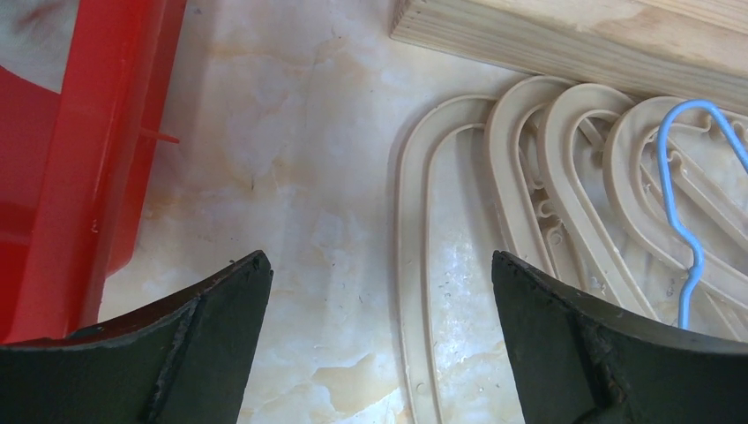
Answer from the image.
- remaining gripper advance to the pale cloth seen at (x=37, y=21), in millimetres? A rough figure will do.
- about 26mm
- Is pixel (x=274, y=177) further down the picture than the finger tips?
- no
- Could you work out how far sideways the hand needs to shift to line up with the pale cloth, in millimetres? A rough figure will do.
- left: 95mm
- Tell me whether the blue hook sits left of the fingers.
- no
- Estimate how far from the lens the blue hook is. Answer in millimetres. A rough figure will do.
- about 180mm
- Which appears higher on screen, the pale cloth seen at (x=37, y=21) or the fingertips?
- the pale cloth seen at (x=37, y=21)
